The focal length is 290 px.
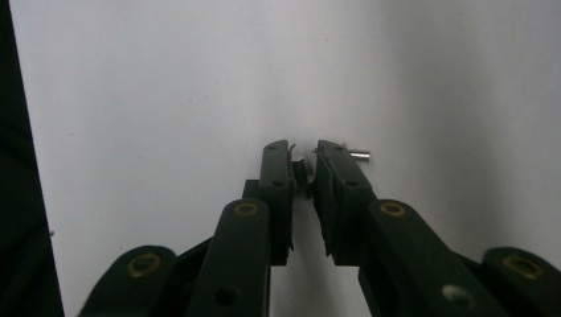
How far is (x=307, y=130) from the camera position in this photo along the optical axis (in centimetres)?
11.3

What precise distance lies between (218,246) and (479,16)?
129 millimetres

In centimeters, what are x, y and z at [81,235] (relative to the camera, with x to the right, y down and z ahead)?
(-8.1, 3.2, 11.6)

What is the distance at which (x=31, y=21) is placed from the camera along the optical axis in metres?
0.124

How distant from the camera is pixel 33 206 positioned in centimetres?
18.0

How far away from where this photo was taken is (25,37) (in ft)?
0.406

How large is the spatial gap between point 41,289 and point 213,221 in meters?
0.147

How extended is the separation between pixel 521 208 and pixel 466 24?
0.241ft

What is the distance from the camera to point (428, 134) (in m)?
0.110

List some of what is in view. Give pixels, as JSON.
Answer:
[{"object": "small metal pin", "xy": [357, 156]}]

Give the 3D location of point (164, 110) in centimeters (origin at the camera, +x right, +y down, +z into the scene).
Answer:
(-4.7, -2.0, 11.8)

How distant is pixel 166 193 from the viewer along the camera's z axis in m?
0.115

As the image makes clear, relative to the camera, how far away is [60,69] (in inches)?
4.79

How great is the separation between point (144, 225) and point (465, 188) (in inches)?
4.93

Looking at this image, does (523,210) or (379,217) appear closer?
(379,217)

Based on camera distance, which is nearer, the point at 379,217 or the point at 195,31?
the point at 379,217

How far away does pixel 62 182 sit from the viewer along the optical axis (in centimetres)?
11.8

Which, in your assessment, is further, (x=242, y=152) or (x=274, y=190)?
(x=242, y=152)
